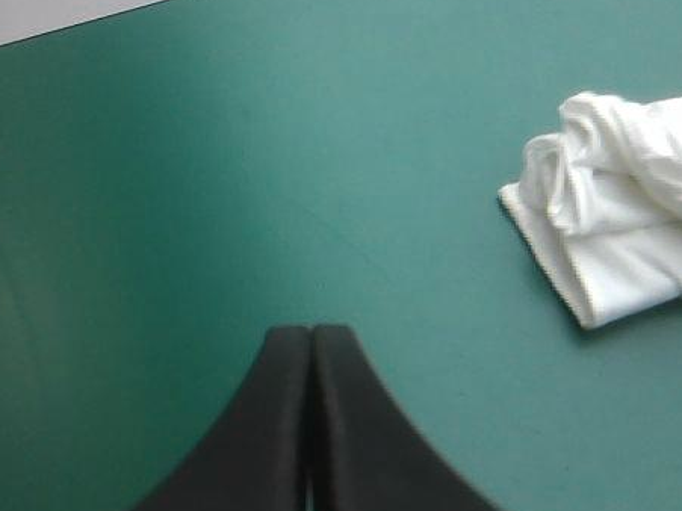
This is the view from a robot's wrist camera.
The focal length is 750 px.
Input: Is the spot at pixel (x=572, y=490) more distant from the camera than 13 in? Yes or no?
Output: yes
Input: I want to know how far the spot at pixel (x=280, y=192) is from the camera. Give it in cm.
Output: 53.0 cm
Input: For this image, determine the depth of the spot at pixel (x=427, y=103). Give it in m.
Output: 0.552 m
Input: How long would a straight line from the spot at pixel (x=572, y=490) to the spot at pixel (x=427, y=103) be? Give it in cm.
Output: 27.5 cm
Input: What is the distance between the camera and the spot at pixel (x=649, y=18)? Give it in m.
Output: 0.569 m
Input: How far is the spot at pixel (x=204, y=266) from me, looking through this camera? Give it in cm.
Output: 51.0 cm
